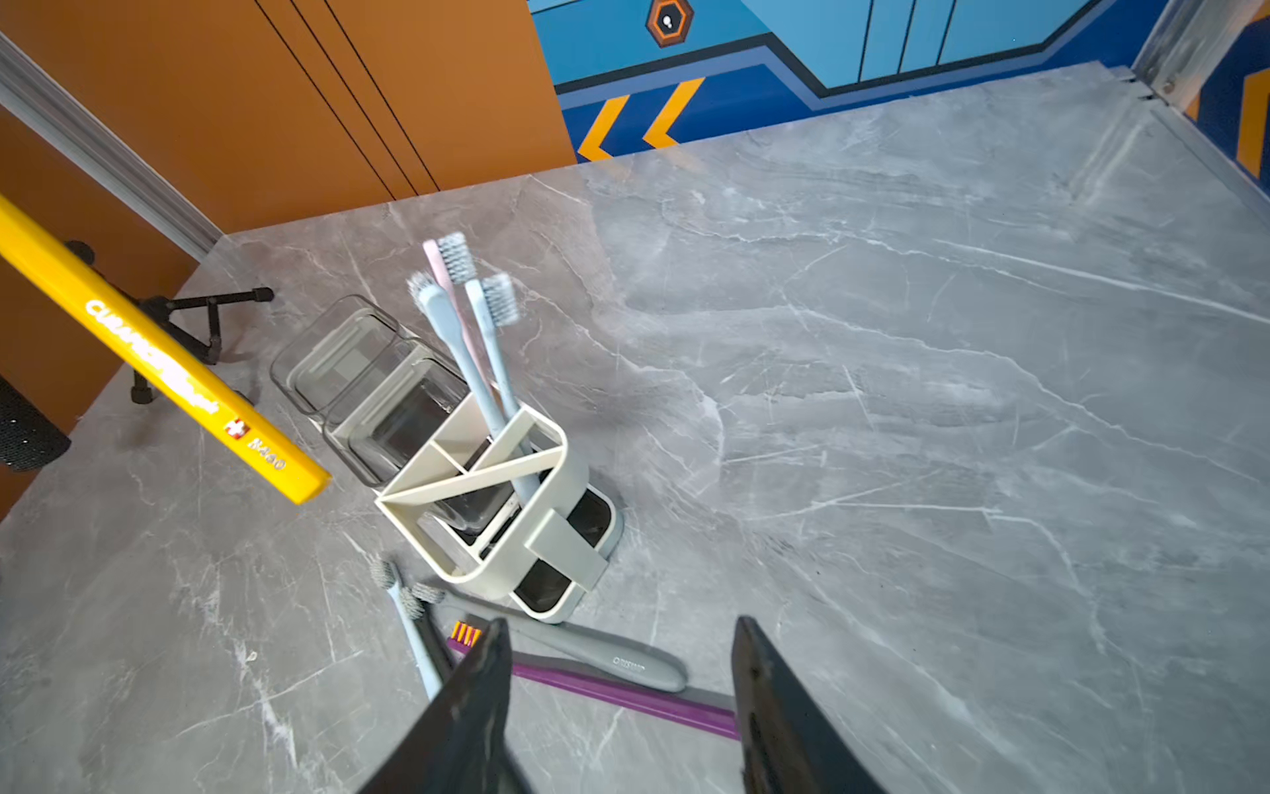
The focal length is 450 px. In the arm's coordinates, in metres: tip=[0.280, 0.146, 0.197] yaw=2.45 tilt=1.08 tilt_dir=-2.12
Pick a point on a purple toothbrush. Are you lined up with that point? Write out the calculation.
Purple toothbrush: pixel (618, 694)
Spot straight below the gripper: (709, 687)
Gap right in the image: about -0.049 m
Gap up in the image: about -0.003 m
Image right, in the arm's axes = (cos(yaw), sin(yaw)) = (cos(2.45), sin(2.45)) = (-0.770, 0.638)
Image up, in the arm's axes = (-sin(yaw), cos(yaw)) = (-0.638, -0.770)
Move = gap right * image right + gap up * image up = -0.049 * (-0.770, 0.638) + (-0.003) * (-0.638, -0.770) = (0.040, -0.029) m
Target = tip + move = (0.280, 0.146) + (0.040, -0.029) = (0.320, 0.117) m
Distance to move = sqrt(0.040^2 + (-0.029)^2) = 0.049 m
Lined up (within 0.02 m)? 0.049 >= 0.02, so no
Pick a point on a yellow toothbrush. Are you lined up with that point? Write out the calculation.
Yellow toothbrush: pixel (172, 363)
Spot straight below the gripper: (709, 687)
Gap right in the image: about -0.142 m
Gap up in the image: about 0.073 m
Image right, in the arm's axes = (cos(yaw), sin(yaw)) = (cos(2.45), sin(2.45)) = (-0.770, 0.638)
Image up, in the arm's axes = (-sin(yaw), cos(yaw)) = (-0.638, -0.770)
Move = gap right * image right + gap up * image up = -0.142 * (-0.770, 0.638) + 0.073 * (-0.638, -0.770) = (0.063, -0.147) m
Target = tip + move = (0.280, 0.146) + (0.063, -0.147) = (0.343, -0.001) m
Distance to move = sqrt(0.063^2 + (-0.147)^2) = 0.160 m
Lined up (within 0.02 m)? 0.160 >= 0.02, so no
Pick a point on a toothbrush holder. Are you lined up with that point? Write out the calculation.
Toothbrush holder: pixel (550, 550)
Spot straight below the gripper: (709, 687)
Gap right in the image: about -0.066 m
Gap up in the image: about 0.052 m
Image right, in the arm's axes = (cos(yaw), sin(yaw)) = (cos(2.45), sin(2.45)) = (-0.770, 0.638)
Image up, in the arm's axes = (-sin(yaw), cos(yaw)) = (-0.638, -0.770)
Move = gap right * image right + gap up * image up = -0.066 * (-0.770, 0.638) + 0.052 * (-0.638, -0.770) = (0.018, -0.082) m
Target = tip + move = (0.280, 0.146) + (0.018, -0.082) = (0.298, 0.064) m
Distance to move = sqrt(0.018^2 + (-0.082)^2) = 0.084 m
Lined up (within 0.02 m)? 0.084 >= 0.02, so no
